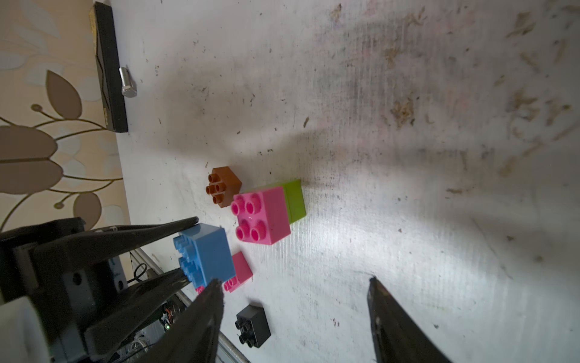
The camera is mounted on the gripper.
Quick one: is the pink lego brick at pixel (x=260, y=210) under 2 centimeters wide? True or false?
False
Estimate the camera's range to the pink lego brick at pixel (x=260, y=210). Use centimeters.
About 13 centimeters
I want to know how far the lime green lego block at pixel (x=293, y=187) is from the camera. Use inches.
About 6 inches
